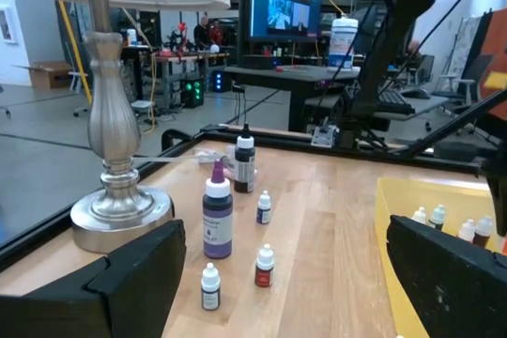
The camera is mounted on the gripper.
I need the purple bottle at pixel x=217, y=197 at the pale whitish cap at pixel x=483, y=230. Do I move it left or right in the picture? Answer: right
To narrow the gripper's gap from the small bottle at pixel x=210, y=276, is a move to the left or to the right needed? Answer: left
With respect to the purple bottle at pixel x=217, y=197, does the small bottle at pixel x=210, y=276 appear down or up in the frame? Answer: down
